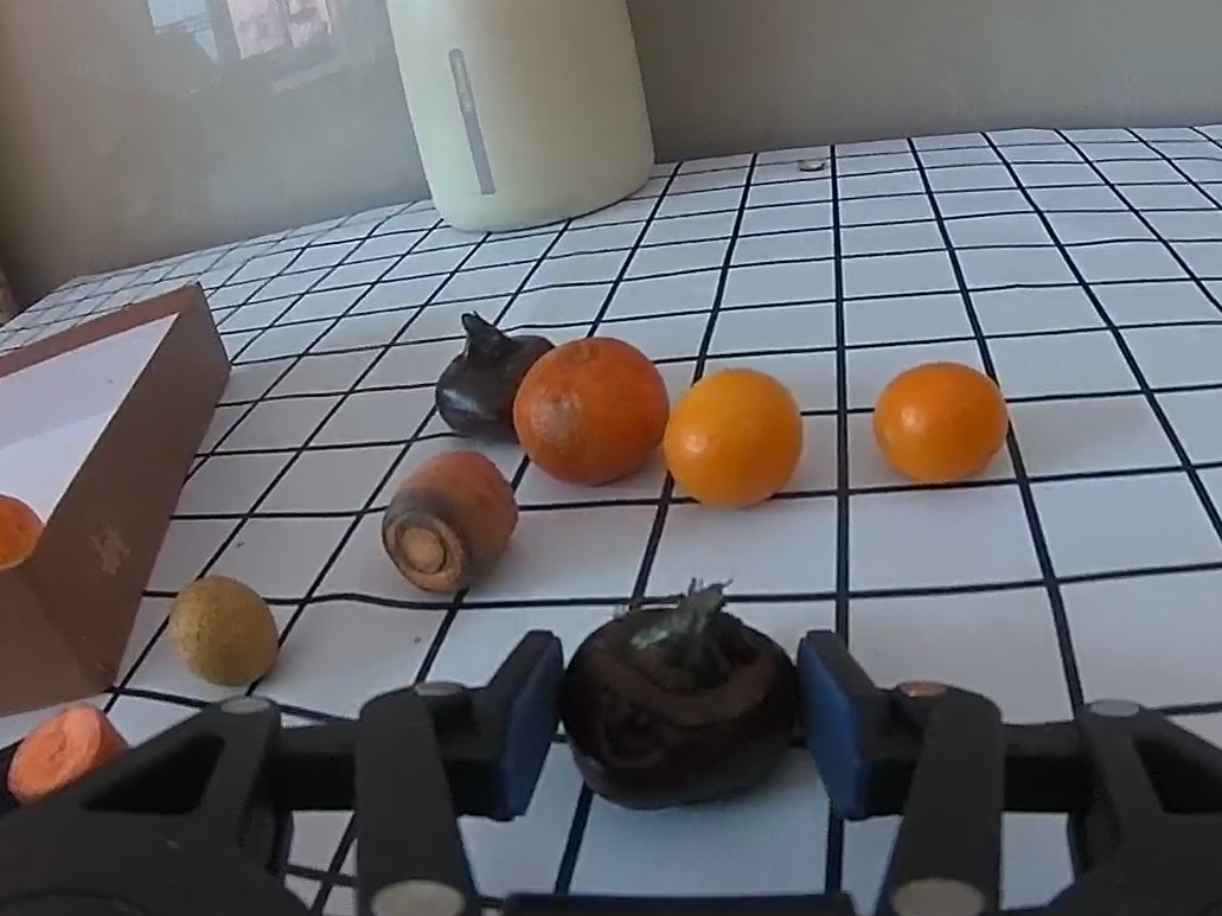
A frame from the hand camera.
(1) the dark brown stemmed fruit at column 673, row 700 or the box at column 81, row 384 nearer to camera
Solution: dark brown stemmed fruit
(2) What's the minimum gripper opening that fits around the dark brown stemmed fruit at column 673, row 700? [cm] Just the number.
Solution: 3.5
(3) Test: the orange at column 733, row 443 width greater than 1 centimetre? (Y/N)
Solution: Y
(4) What distance is the orange at column 733, row 443 from the camera at? [cm] Just the number.
Solution: 21.5
